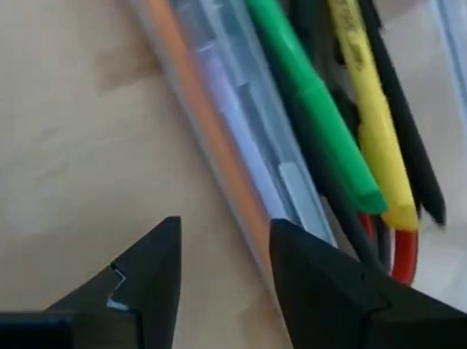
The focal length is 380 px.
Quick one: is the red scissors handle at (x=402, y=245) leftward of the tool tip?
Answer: no
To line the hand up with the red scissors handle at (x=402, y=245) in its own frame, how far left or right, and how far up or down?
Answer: right 7.5 cm and down 2.6 cm
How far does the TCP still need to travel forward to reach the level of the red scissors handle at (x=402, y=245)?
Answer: 3.6 cm
